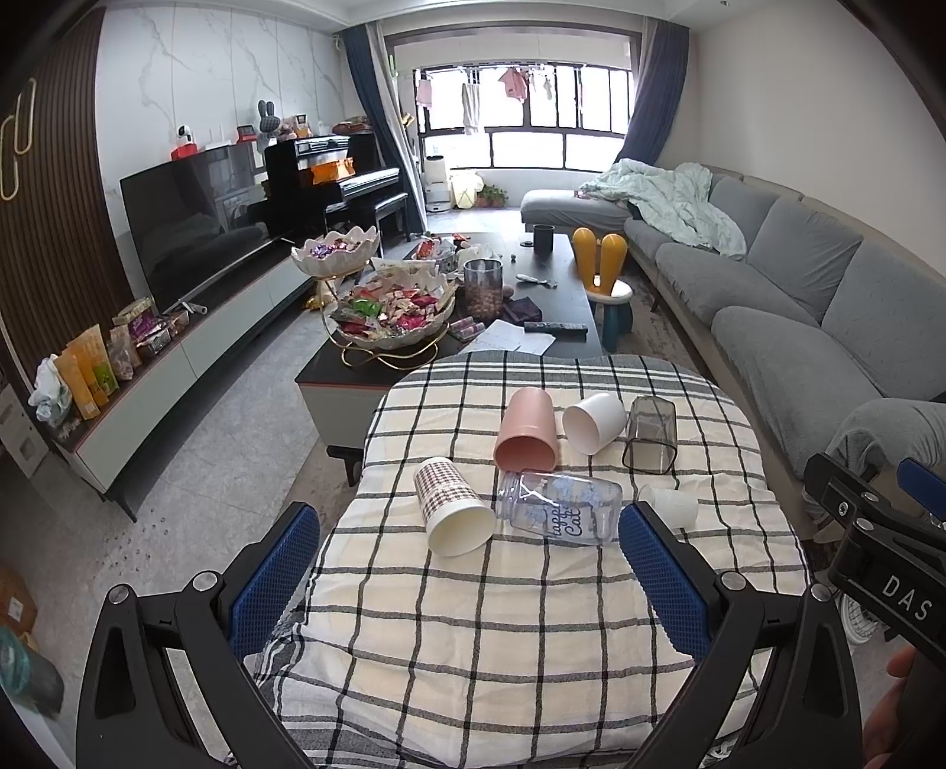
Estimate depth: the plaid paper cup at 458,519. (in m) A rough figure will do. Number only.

0.33

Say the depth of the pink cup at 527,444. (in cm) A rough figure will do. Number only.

40

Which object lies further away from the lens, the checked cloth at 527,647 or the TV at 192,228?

TV

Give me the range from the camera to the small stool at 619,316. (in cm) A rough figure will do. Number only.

153

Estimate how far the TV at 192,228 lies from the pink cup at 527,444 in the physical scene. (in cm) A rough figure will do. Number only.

203

